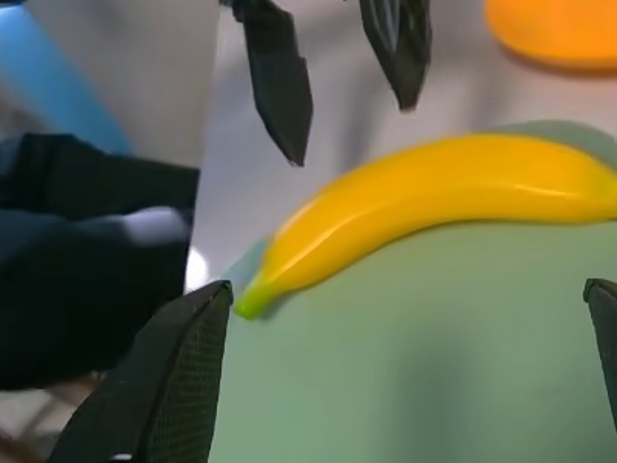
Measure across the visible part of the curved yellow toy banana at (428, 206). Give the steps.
Actual size ≈ 14.3 cm
Edges: (266, 251), (595, 160)
Apparent size = √((595 - 266)² + (251 - 160)²) = 341 px
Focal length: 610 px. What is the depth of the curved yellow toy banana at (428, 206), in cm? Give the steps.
Distance from the camera = focal length × actual size / apparent size = 610 × 14.3 / 341 = 25.6 cm
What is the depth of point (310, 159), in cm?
36.1
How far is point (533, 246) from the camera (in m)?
0.231
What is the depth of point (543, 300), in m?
0.211
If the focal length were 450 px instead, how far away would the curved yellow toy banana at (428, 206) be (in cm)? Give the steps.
Distance from the camera = focal length × actual size / apparent size = 450 × 14.3 / 341 = 18.9 cm
